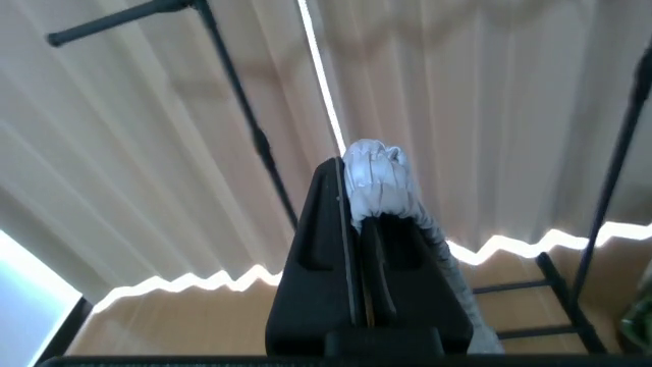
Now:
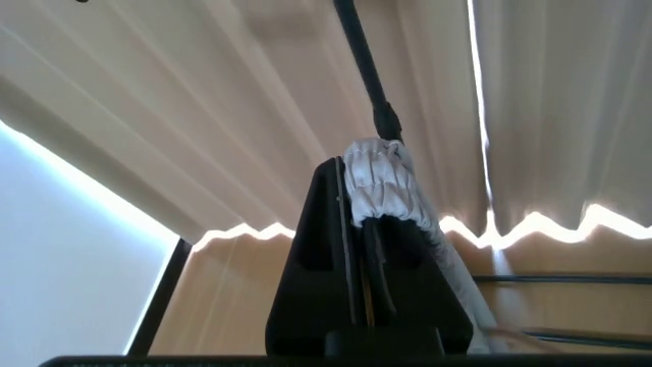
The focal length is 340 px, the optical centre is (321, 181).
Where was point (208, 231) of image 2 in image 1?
[114, 288]
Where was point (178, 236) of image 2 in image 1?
[80, 293]
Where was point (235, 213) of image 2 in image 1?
[148, 264]
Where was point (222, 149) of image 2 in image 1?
[141, 193]
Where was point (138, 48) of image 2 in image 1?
[75, 98]
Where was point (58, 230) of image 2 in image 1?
out of view
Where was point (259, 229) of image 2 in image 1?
[171, 280]
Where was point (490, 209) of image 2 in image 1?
hidden
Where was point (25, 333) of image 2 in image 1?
out of view
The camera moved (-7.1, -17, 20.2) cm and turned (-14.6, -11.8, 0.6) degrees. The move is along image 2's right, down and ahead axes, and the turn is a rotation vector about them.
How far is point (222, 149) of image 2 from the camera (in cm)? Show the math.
Same point in image 1: (141, 193)
Lens distortion: small
Without the rotation = (141, 193) rotated by (14.6, 11.8, -0.6) degrees = (220, 109)
Parallax in y = 109 − 149 = -40 px
Pixels from centre = 109 − 181 = -72 px
Depth = (focal length × move down − pixels from centre × move ahead) / parallax = (340 × (-17) − (-72) × 20.2) / (-40) = (-5780 − (-1454.4)) / (-40) = -4325.6 / (-40) = 108.1 cm
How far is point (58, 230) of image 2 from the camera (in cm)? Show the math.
Same point in image 1: out of view, so can't triangulate
Depth by eye ≈ 121.1 cm
